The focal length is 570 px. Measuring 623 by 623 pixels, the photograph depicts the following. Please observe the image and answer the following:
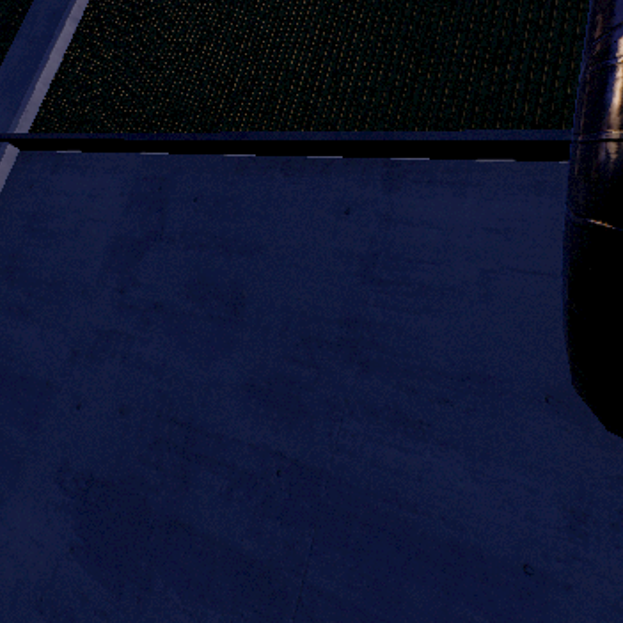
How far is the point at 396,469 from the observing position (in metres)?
3.71

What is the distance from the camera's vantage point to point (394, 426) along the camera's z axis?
3.77 m

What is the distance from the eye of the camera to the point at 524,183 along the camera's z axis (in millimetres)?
3819

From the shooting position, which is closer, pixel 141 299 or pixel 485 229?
pixel 485 229

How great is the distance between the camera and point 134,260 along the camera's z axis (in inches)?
202

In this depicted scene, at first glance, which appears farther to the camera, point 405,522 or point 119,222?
point 119,222

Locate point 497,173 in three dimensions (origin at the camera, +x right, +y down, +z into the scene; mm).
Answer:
(1262, -968, 3913)

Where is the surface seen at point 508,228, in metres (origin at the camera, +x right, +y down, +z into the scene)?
(1.27, -0.57, 3.79)

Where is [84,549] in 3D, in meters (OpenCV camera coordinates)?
(-1.73, 1.76, 4.49)

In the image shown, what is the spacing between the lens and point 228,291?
458 cm

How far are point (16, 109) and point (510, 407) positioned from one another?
20.7ft

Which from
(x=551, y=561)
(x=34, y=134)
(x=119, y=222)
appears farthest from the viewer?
(x=34, y=134)

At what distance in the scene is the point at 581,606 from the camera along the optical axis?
3190mm

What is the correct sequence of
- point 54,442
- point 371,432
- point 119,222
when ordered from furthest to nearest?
point 119,222, point 54,442, point 371,432

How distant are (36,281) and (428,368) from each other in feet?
13.3

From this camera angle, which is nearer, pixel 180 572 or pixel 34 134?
pixel 180 572

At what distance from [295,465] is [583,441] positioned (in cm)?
171

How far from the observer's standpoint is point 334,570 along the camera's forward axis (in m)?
3.71

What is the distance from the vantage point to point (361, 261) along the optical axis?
4.16 metres

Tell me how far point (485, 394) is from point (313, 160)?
2.22 m

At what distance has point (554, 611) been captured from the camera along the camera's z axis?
10.6 ft

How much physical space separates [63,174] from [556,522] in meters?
5.47

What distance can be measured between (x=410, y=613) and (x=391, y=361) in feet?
4.50
